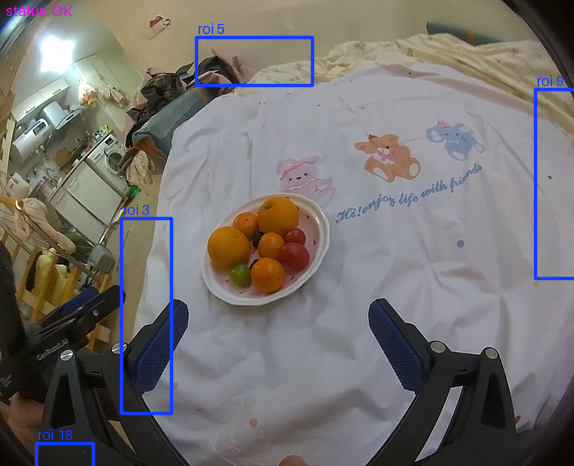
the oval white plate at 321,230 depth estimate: 29.6 centimetres.
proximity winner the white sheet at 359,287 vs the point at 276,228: The white sheet at 359,287.
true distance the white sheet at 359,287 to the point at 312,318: 6.4 centimetres.
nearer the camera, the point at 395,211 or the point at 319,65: The point at 395,211.
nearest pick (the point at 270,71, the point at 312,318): The point at 312,318.
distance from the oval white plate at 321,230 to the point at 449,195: 20.2 centimetres.
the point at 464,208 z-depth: 22.2 centimetres.
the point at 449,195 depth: 24.4 centimetres.
